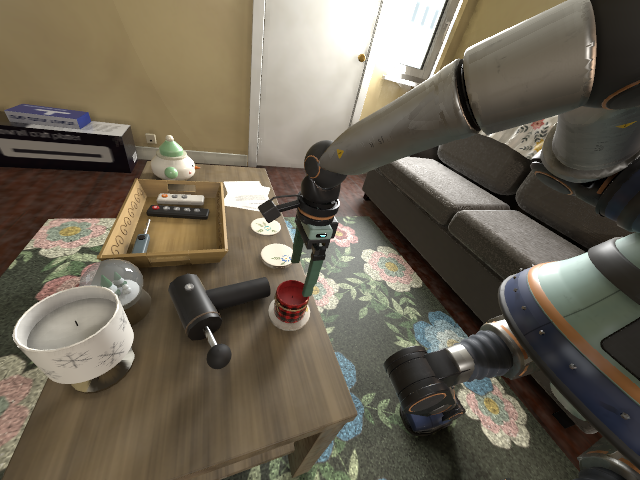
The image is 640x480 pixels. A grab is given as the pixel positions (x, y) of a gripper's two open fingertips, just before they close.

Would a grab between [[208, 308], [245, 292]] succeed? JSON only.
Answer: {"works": false, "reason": "too_narrow"}

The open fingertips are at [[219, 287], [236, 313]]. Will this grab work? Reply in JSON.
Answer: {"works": true}

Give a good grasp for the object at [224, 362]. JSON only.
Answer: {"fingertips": [[176, 328], [223, 312]]}

